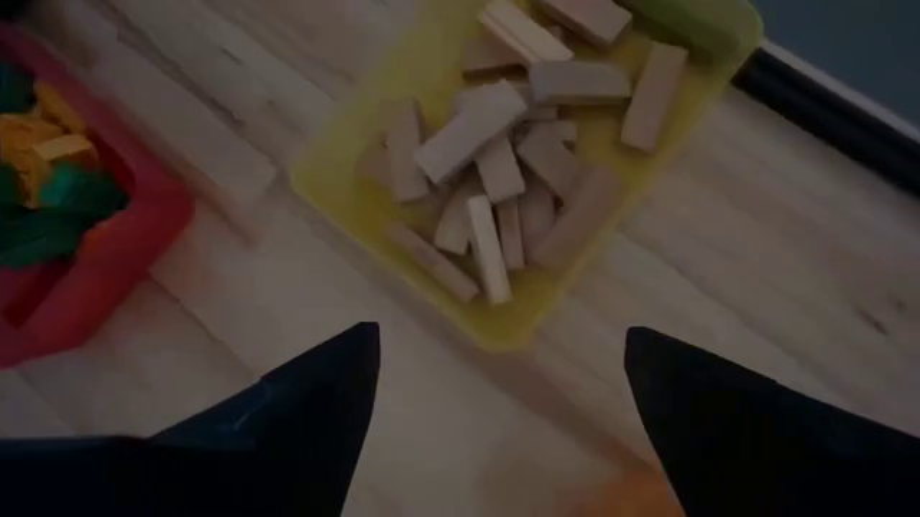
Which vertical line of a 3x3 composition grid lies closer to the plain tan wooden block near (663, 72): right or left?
right
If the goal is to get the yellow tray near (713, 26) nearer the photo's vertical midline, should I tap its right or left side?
right
